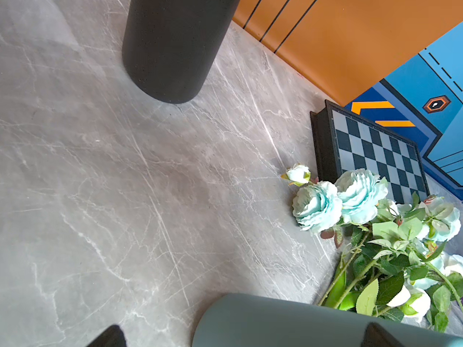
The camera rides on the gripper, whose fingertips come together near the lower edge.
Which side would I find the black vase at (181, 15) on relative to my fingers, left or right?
Left
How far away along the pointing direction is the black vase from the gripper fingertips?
198 mm
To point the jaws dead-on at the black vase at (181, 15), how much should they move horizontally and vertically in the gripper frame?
Left 57 mm, up 125 mm
